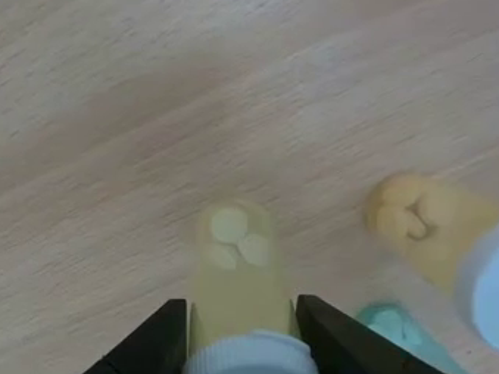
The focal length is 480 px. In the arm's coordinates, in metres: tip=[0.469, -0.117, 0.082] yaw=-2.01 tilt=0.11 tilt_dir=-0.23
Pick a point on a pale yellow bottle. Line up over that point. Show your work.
Pale yellow bottle: at (243, 352)
Spot straight below the gripper: (242, 315)
Gap right in the picture ≈ -0.002 m
Gap up in the picture ≈ 0.007 m (measured in the arm's xy plane; from this camera angle, the point appears below the landing spot)
Picture right, in the arm's axes = (cos(yaw), sin(yaw)) = (cos(-2.01), sin(-2.01)) = (-0.425, -0.905)
Picture up, in the arm's axes = (-sin(yaw), cos(yaw)) = (0.905, -0.425)
Move = gap right · picture right + gap up · picture up = -0.002 · (-0.425, -0.905) + 0.007 · (0.905, -0.425) = (0.007, -0.001) m
Goal = tip + move = (0.469, -0.117) + (0.007, -0.001) = (0.476, -0.118) m
Distance to move = √(0.007² + (-0.001)²) = 0.007 m
Lined up before moving (within 0.02 m)? 0.007 < 0.02, so yes
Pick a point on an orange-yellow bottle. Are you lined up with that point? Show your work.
Orange-yellow bottle: at (483, 256)
Spot straight below the gripper: (242, 315)
Gap right in the picture ≈ 0.042 m
Gap up in the picture ≈ 0.020 m
Picture right, in the arm's axes = (cos(yaw), sin(yaw)) = (cos(-2.01), sin(-2.01)) = (-0.425, -0.905)
Picture up, in the arm's axes = (-sin(yaw), cos(yaw)) = (0.905, -0.425)
Move = gap right · picture right + gap up · picture up = 0.042 · (-0.425, -0.905) + 0.020 · (0.905, -0.425) = (0.000, -0.047) m
Goal = tip + move = (0.469, -0.117) + (0.000, -0.047) = (0.469, -0.164) m
Distance to move = √(0.000² + (-0.047)²) = 0.047 m
Lined up (within 0.02 m)? 0.047 ≥ 0.02, so no
